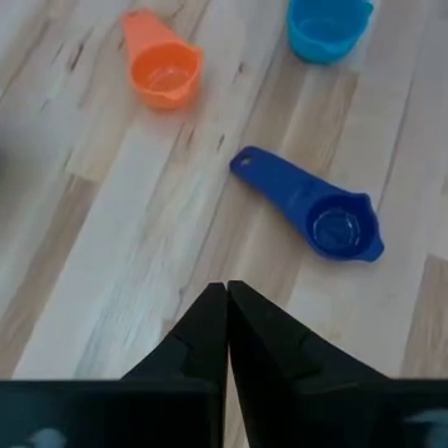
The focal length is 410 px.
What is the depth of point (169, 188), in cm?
34.3
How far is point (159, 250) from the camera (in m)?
0.33
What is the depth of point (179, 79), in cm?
36.6
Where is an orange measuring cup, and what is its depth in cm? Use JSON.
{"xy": [165, 60], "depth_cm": 36.1}
